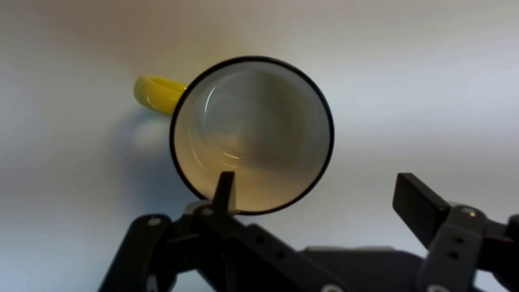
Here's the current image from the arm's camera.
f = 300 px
Quick one: is the cup under 20 cm wide?
Options: Yes | No
Answer: Yes
What's the depth to the cup?
Options: 25.5 cm | 37.0 cm
Answer: 25.5 cm
